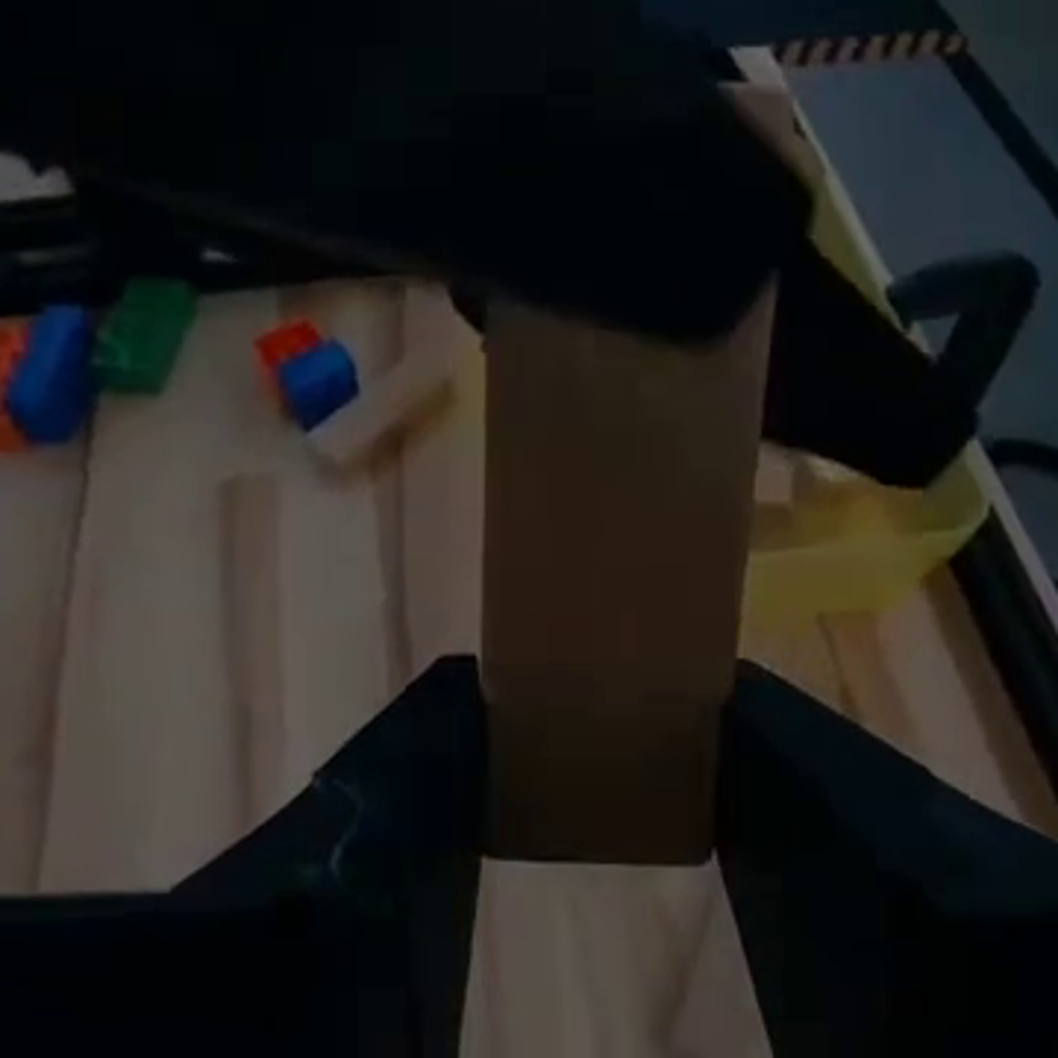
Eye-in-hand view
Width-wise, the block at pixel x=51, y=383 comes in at 3.4 cm.
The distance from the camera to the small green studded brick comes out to 48.6 cm.
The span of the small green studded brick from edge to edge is 3.8 cm.
